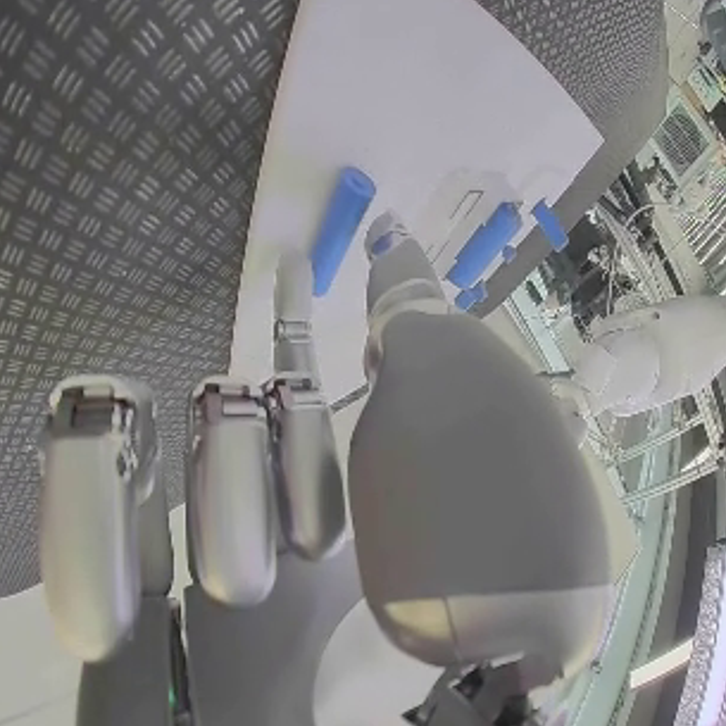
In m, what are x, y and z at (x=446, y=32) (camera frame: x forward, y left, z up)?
(0.088, -0.031, 0.093)

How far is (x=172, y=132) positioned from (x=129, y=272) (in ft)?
0.152

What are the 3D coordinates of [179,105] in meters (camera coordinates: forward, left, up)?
(0.066, 0.048, 0.054)

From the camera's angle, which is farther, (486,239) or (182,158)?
(486,239)

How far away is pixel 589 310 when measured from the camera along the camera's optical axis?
1595 mm

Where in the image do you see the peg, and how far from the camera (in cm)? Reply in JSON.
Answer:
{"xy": [341, 227], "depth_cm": 12.0}

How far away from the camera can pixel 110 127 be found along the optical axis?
0.186ft

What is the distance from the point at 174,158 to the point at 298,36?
4.5 cm

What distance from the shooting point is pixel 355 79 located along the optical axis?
0.286ft

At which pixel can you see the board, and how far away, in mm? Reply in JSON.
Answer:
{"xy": [432, 94], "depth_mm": 109}

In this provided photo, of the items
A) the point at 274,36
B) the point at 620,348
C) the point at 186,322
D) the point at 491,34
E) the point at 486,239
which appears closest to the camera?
the point at 274,36

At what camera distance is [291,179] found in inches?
4.16

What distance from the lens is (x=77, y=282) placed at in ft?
0.263

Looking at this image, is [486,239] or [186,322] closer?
[186,322]

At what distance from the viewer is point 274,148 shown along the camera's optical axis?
0.092 meters

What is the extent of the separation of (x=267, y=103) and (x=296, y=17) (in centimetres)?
2.3

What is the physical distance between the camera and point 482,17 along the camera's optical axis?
0.290 ft

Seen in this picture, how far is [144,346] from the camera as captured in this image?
12.5 cm

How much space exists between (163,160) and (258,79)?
33 millimetres
